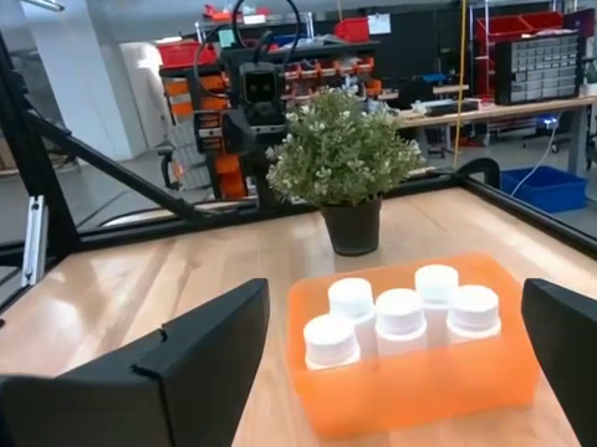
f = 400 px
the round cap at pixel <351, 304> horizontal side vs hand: Left.
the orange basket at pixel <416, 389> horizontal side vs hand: Right.
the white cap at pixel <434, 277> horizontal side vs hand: Right.
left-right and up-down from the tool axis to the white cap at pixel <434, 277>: Right by 5.5 centimetres / down by 9.9 centimetres.
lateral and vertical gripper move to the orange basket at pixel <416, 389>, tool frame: Right by 3.2 centimetres / down by 14.6 centimetres.
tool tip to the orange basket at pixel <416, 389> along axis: 12.1 centimetres.
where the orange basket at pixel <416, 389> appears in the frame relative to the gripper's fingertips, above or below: Below.
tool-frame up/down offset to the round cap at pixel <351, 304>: Down by 11.5 centimetres.
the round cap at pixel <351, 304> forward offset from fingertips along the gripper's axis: 17.8 centimetres.
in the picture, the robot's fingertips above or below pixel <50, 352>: Above.
